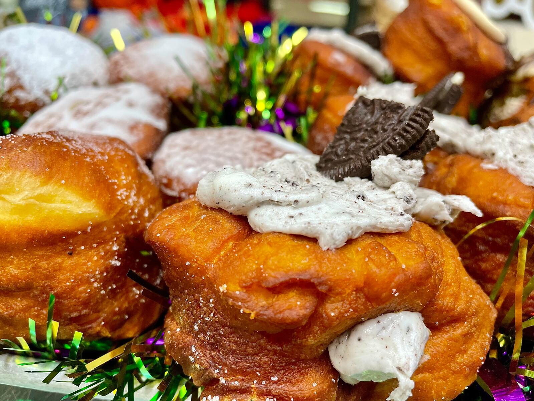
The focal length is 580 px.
Check whether the distance from the camera to the round donut at [212, 155] exceeds 10cm. Answer: yep
Check whether the distance from the camera to pixel [61, 52] exceeds 16cm. Answer: yep
Check whether the distance from the camera to the cream topping dollop at [316, 199] exceeds 10cm. Answer: yep
Check whether the distance from the camera to pixel [374, 269] exceeds 28cm. Answer: nope
